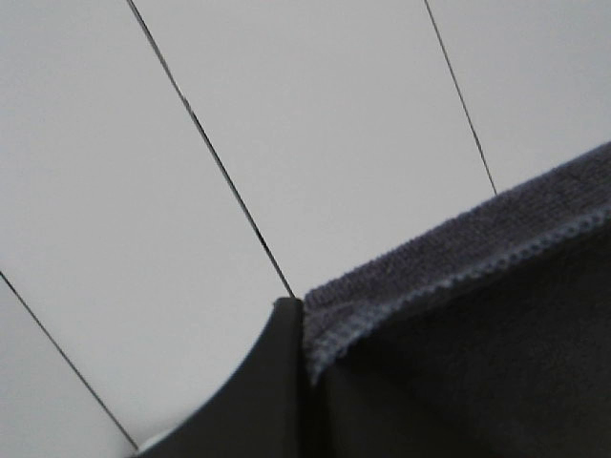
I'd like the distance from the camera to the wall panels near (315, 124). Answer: roughly 773 millimeters
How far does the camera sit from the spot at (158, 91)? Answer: roughly 704 millimeters
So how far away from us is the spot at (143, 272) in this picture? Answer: roughly 771 millimeters
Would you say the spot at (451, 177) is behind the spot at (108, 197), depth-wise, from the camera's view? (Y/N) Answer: Y
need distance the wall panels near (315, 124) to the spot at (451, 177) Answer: roughly 271 millimeters
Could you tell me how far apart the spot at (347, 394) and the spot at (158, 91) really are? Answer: roughly 697 millimeters
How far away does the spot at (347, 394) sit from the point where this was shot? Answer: roughly 75 millimeters
